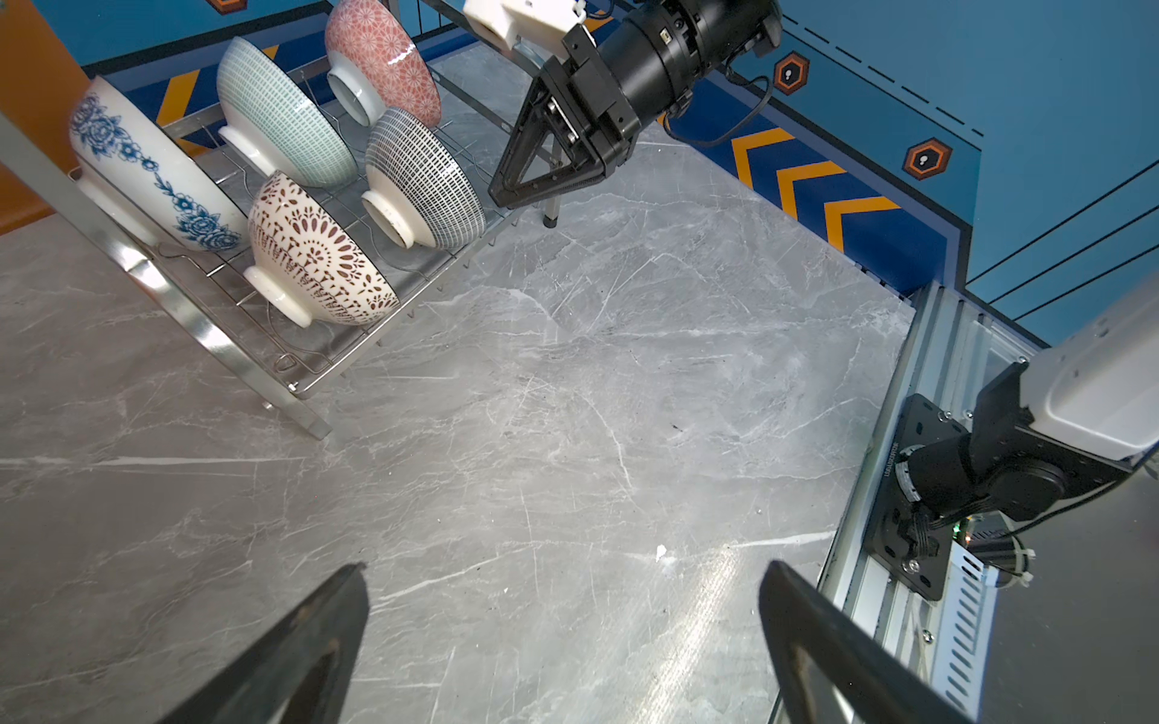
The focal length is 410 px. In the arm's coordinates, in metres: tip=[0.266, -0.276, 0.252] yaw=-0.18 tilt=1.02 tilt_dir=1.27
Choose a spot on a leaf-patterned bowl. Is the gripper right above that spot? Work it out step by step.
Leaf-patterned bowl: at (311, 269)
Going straight down, the gripper lands at: (503, 604)
Error right in the image ~ -0.141 m
Error up in the image ~ 0.170 m
Image right, in the arm's axes = (cos(yaw), sin(yaw)) = (cos(-0.18), sin(-0.18)) = (0.984, -0.179)
Image up, in the arm's axes = (-sin(yaw), cos(yaw)) = (0.179, 0.984)
Move = error right * image right + error up * image up = -0.141 * (0.984, -0.179) + 0.170 * (0.179, 0.984) = (-0.108, 0.193) m
Target = tip + move = (0.266, -0.276) + (-0.108, 0.193) = (0.158, -0.083) m
Distance to move = sqrt((-0.108)**2 + 0.193**2) = 0.221 m
Lined up (within 0.02 m)? 0.221 >= 0.02, so no
